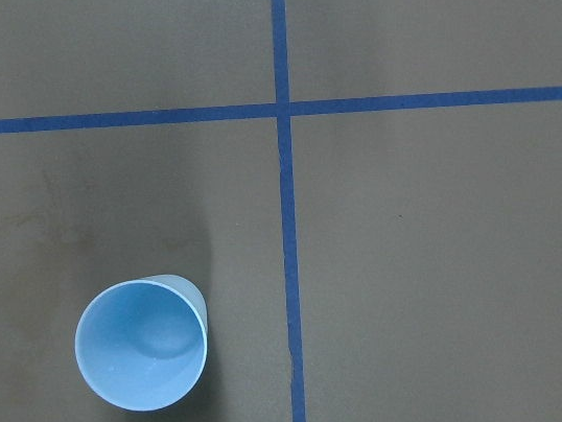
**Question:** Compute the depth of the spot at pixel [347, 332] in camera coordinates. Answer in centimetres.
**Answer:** 36.5 cm

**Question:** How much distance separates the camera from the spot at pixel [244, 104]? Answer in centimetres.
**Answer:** 35.5 cm

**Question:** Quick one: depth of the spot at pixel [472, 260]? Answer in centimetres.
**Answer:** 36.6 cm

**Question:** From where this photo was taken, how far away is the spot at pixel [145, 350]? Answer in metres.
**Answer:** 0.344 m

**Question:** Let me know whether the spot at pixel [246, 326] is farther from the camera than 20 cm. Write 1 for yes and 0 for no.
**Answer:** 1

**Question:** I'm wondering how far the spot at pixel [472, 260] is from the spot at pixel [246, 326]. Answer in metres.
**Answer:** 0.177 m

